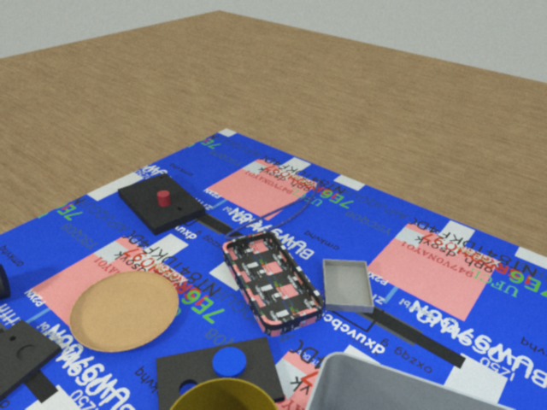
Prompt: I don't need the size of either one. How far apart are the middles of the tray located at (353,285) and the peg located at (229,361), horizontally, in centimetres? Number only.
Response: 22.6

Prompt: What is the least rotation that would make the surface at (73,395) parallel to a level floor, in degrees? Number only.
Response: 0

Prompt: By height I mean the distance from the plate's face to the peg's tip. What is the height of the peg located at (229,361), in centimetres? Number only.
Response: 0.7

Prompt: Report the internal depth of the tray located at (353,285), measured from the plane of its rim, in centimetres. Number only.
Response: 1.2

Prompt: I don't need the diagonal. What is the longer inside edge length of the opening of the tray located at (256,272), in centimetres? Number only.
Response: 18.2

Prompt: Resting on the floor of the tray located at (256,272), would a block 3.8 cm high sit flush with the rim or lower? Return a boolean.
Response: False

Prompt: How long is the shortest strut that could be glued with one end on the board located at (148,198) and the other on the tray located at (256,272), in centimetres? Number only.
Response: 11.4

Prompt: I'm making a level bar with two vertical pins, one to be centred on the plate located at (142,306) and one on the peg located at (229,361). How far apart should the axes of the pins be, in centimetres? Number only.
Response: 18.1

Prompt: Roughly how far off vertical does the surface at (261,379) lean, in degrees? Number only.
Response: 90

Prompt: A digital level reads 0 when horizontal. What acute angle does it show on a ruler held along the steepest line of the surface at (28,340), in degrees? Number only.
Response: 1

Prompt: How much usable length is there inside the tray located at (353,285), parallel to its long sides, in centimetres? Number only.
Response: 9.3

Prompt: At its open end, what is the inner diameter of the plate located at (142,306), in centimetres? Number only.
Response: 14.8

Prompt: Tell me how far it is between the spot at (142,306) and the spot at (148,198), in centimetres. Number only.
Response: 26.0

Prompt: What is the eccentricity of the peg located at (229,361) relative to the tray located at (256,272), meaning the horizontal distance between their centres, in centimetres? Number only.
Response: 16.2

